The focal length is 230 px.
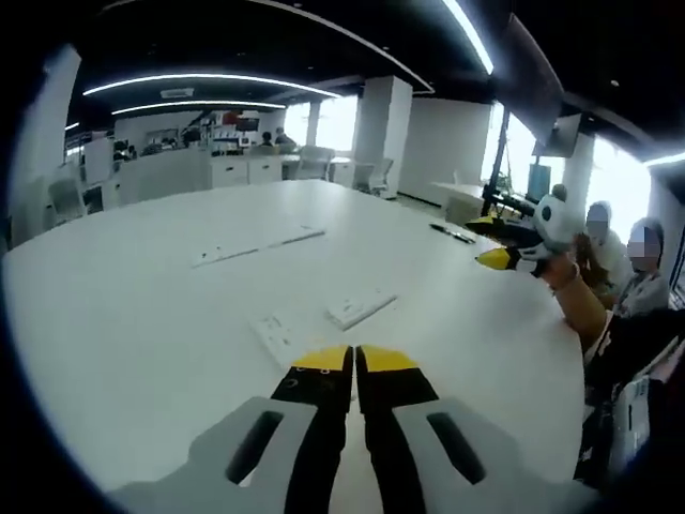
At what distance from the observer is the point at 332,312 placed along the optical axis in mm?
273

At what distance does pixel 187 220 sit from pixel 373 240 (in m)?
0.484

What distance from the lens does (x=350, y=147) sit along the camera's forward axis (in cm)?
484.7

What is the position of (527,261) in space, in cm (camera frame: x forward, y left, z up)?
(26.0, -25.6, -1.1)

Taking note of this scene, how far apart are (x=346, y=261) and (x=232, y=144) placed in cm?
540.4

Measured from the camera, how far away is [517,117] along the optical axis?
574mm

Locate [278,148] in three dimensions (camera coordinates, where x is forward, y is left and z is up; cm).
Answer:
(327.7, 118.4, 171.8)

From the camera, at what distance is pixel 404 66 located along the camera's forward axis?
270.3 cm

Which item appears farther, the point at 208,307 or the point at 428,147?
the point at 428,147

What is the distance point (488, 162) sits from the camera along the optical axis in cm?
357.8

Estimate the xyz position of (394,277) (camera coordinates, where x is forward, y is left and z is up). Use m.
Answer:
(0.373, -0.071, -0.039)

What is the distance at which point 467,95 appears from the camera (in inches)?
129.81

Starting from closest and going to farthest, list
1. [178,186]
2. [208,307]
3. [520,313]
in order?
1. [208,307]
2. [520,313]
3. [178,186]

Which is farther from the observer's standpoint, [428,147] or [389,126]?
[428,147]

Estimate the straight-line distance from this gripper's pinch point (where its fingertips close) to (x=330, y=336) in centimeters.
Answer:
12.3

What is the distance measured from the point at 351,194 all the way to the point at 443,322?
75.8cm

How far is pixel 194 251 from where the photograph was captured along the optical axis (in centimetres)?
35.2

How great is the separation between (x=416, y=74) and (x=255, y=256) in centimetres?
431.9

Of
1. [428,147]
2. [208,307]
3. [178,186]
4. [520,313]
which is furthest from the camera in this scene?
[428,147]

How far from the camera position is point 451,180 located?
4127 mm

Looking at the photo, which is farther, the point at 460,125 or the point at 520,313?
the point at 460,125

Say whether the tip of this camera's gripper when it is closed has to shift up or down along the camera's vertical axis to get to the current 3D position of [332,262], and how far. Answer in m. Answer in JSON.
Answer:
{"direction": "up", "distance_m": 0.036}

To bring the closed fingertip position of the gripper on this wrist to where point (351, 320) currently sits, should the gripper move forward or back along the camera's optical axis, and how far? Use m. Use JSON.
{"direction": "forward", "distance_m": 0.139}

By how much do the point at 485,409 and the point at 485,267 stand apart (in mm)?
371

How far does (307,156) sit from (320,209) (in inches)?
82.89

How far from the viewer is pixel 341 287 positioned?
328 millimetres

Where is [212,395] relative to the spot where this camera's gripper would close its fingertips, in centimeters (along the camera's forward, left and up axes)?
(1.9, 12.0, -7.4)
